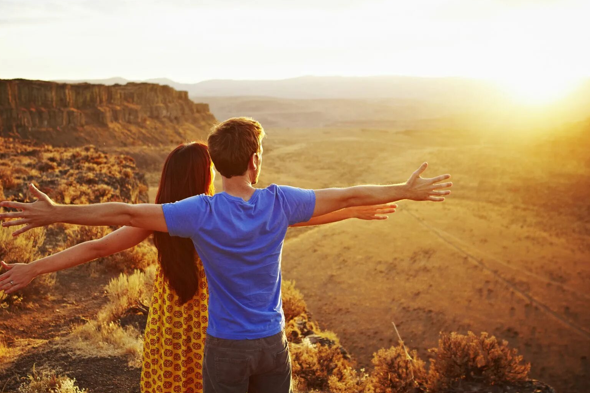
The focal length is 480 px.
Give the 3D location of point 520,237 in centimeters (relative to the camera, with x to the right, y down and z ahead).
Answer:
(870, 160, 1927)

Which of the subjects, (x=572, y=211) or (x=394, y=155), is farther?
(x=394, y=155)

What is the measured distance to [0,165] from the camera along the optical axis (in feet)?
62.0

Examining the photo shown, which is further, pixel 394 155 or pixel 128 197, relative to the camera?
pixel 394 155

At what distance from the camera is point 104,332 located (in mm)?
6118

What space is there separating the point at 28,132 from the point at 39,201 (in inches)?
1919

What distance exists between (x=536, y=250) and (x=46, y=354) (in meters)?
16.9

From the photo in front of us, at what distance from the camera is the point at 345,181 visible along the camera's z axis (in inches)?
1471

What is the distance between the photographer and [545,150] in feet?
129

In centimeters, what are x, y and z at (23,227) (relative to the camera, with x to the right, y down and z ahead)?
(-124, 14, 208)

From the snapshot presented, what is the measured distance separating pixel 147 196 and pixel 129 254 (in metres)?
11.2

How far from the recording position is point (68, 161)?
21028 millimetres

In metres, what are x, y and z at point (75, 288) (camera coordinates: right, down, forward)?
(-4.16, 1.75, 8.64)

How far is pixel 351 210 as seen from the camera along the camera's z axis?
2.94 metres

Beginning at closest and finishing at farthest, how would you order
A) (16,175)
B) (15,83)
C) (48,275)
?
(48,275) < (16,175) < (15,83)

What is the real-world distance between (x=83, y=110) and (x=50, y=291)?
48326mm

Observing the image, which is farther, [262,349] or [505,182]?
[505,182]

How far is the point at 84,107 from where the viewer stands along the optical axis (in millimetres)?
51894

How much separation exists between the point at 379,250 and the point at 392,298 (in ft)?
12.3

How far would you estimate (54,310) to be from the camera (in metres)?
7.54

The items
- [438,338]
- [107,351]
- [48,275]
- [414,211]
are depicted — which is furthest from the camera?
[414,211]

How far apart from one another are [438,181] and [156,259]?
31.4 feet

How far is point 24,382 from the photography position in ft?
15.5
